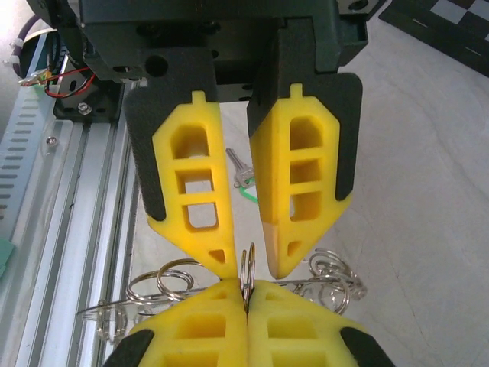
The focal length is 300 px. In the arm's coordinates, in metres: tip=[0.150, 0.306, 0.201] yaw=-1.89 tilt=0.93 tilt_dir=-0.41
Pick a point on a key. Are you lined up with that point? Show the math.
Key: at (245, 172)
Spot straight below the gripper: (217, 322)
Gap right in the picture ~ 0.025 m
Gap up in the picture ~ 0.147 m
Picture right, in the arm's axes = (cos(yaw), sin(yaw)) = (cos(-1.89), sin(-1.89)) = (-0.314, -0.949)
Picture up, in the arm's axes = (-sin(yaw), cos(yaw)) = (0.949, -0.314)
Move = gap right * picture right + gap up * picture up = 0.025 * (-0.314, -0.949) + 0.147 * (0.949, -0.314) = (0.132, -0.070) m
Goal = tip + move = (0.150, 0.306) + (0.132, -0.070) = (0.282, 0.236) m
Distance to move = sqrt(0.132**2 + (-0.070)**2) = 0.149 m
Lined up (within 0.02 m)? 0.149 >= 0.02, so no
